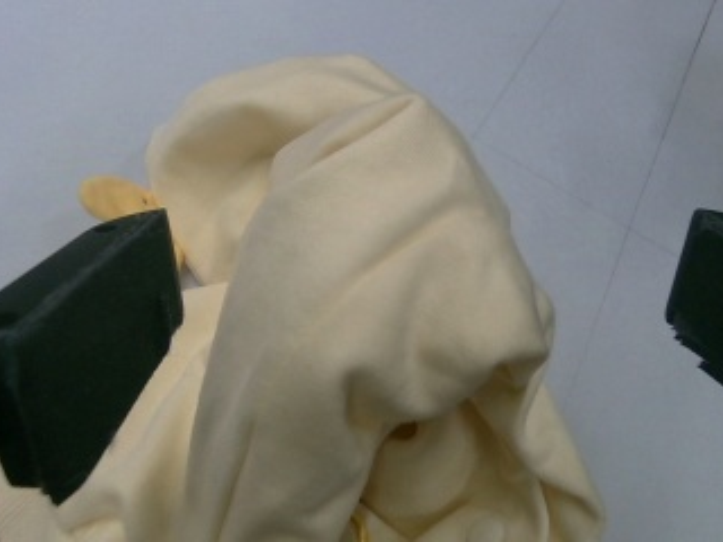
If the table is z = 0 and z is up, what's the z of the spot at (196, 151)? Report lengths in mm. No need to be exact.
roughly 33 millimetres
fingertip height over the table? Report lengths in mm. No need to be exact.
roughly 95 millimetres
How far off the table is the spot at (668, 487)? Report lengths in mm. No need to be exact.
roughly 0 millimetres
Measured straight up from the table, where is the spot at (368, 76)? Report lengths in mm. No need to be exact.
roughly 65 millimetres
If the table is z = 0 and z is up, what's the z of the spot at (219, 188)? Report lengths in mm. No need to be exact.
roughly 24 millimetres
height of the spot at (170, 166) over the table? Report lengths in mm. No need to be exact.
roughly 25 millimetres
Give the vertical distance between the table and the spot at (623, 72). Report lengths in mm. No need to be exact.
roughly 0 millimetres
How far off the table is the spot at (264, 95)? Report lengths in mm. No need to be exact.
roughly 58 millimetres
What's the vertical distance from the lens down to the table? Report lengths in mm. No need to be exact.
roughly 187 millimetres
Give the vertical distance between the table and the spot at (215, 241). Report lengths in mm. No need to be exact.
roughly 21 millimetres
